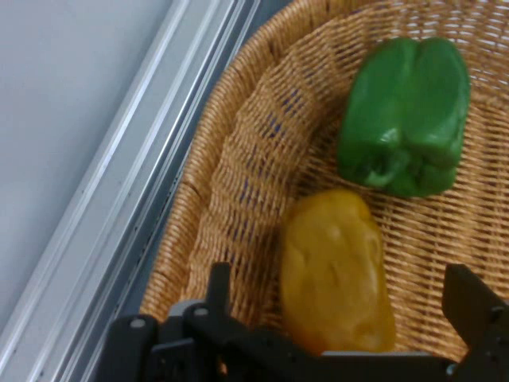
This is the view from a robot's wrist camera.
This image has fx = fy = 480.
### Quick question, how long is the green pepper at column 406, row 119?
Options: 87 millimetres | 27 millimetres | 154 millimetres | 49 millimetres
87 millimetres

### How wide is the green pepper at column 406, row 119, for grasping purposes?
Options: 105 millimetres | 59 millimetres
59 millimetres

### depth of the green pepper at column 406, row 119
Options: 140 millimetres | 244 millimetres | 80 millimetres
244 millimetres

